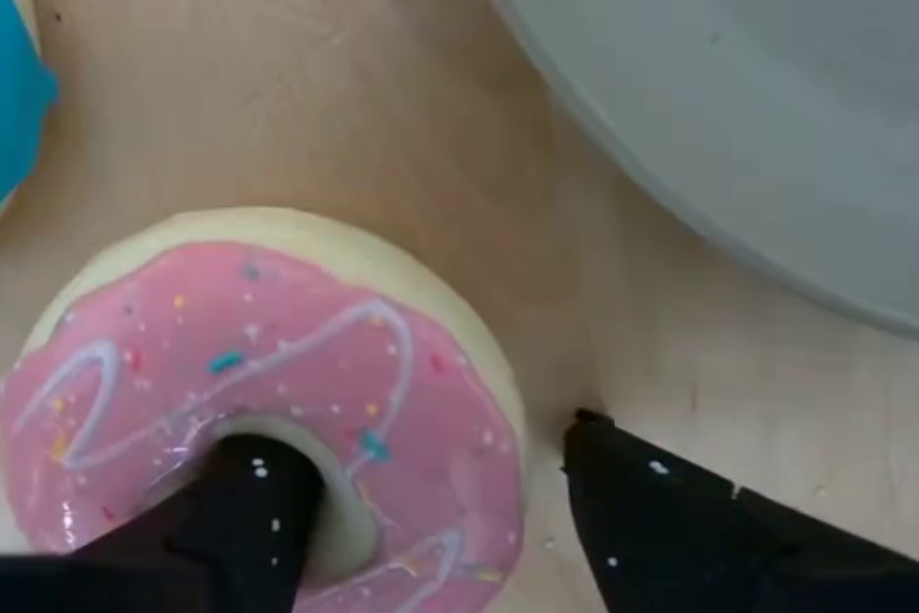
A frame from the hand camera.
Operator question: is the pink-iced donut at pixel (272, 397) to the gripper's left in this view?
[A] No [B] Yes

[B] Yes

